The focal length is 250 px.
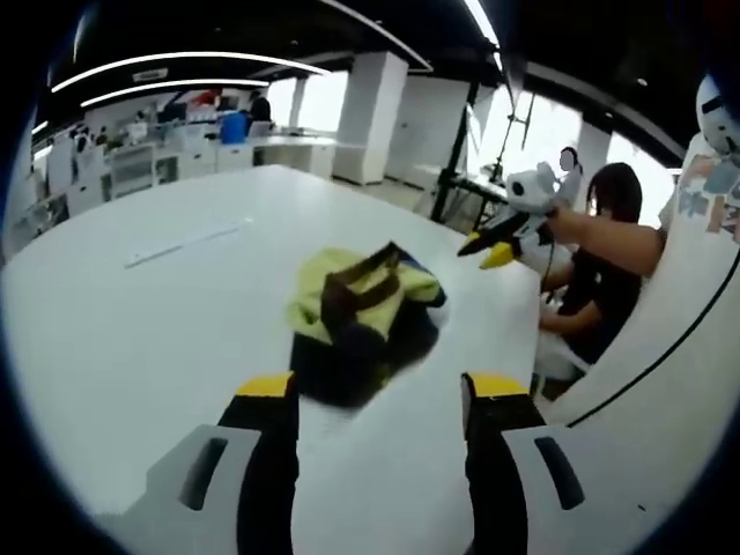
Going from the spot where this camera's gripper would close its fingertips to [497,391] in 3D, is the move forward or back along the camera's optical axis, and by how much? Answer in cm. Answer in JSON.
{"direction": "back", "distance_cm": 3.9}

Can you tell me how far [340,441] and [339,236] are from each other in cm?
55.8

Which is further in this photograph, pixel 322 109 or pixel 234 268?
pixel 322 109

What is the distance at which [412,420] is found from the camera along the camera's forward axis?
234mm

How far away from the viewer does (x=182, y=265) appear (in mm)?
428

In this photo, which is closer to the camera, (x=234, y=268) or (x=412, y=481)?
(x=412, y=481)

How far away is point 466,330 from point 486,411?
336 millimetres

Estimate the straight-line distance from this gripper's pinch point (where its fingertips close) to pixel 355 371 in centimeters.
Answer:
18.0

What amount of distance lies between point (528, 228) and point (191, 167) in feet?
8.348

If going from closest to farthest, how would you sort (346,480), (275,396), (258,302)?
(275,396) → (346,480) → (258,302)

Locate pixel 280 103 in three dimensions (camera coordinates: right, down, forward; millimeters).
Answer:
(-2494, -4261, 4712)

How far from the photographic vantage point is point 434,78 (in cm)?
365.7

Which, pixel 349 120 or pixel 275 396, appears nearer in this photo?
pixel 275 396

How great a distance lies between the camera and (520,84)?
280.4 cm

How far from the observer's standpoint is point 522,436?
5.7cm

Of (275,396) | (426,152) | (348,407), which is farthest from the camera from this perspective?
(426,152)

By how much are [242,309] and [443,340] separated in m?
0.323

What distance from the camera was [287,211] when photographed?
854 mm

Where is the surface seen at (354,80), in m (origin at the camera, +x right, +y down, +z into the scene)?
(-0.461, -3.502, 3.434)

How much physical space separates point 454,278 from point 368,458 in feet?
1.470

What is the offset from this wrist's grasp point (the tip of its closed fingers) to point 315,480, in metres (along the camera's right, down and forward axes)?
(-0.056, 0.137, 0.033)

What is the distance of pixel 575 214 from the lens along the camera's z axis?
13.15 inches

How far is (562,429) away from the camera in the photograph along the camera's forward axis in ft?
0.179

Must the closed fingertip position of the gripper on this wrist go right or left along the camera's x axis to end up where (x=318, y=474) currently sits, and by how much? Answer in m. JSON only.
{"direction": "left", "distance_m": 0.054}

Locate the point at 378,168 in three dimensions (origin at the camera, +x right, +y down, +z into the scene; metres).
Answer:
(-0.022, -2.041, 4.475)

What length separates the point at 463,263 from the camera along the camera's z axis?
25.49 inches

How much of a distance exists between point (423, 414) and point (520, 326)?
287 mm
